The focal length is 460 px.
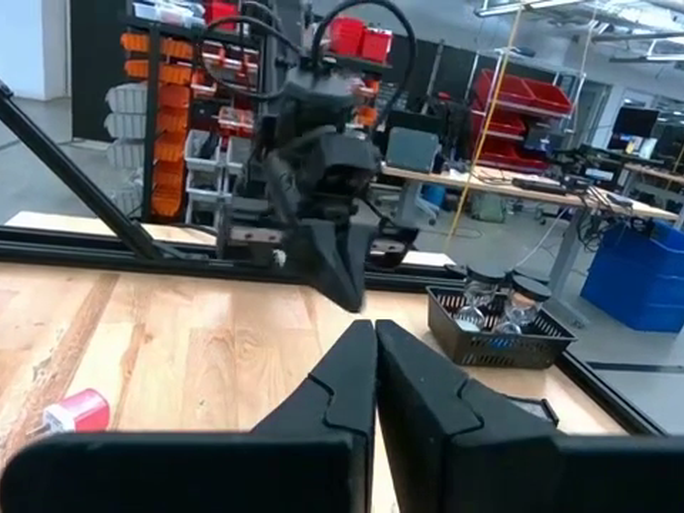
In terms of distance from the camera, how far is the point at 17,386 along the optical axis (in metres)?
0.369

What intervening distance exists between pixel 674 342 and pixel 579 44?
3.501 m

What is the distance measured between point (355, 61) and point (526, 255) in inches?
93.12

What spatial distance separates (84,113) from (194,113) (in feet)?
9.444

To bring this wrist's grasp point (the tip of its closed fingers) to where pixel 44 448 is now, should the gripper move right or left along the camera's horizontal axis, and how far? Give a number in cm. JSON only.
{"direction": "left", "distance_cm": 2.9}

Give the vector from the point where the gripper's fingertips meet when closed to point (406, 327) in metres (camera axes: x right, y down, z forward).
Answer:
(0.078, 0.074, 0.500)

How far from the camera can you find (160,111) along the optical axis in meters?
2.357

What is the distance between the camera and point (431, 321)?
1.970 feet

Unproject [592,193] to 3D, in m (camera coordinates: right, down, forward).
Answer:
(1.481, -0.377, 2.761)

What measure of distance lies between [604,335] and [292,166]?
2.954 metres

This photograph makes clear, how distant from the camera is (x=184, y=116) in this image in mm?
2298

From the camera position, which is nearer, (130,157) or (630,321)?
(130,157)

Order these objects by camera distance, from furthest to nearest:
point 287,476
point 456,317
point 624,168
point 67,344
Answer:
point 624,168
point 456,317
point 67,344
point 287,476

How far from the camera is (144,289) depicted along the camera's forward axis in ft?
1.834

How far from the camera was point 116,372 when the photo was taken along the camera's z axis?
0.411 m

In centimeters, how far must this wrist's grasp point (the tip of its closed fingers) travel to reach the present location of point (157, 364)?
38.4

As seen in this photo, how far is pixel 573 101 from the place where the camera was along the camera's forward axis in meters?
4.978

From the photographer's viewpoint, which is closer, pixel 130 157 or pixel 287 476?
pixel 287 476

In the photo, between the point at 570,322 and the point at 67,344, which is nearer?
the point at 67,344

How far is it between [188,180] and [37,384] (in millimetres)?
2000

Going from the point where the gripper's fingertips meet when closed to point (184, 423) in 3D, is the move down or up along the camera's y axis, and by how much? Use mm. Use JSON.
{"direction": "down", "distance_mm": 119}

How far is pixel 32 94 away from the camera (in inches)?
188.18

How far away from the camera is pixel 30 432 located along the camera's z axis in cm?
33.0

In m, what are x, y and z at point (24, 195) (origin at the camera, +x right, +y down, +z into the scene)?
(-2.116, -0.404, 2.964)

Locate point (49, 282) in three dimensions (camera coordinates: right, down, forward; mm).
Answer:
(-346, 31, 526)

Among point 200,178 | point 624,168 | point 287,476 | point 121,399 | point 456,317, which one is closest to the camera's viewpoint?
point 287,476

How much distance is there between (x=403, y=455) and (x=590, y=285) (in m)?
3.668
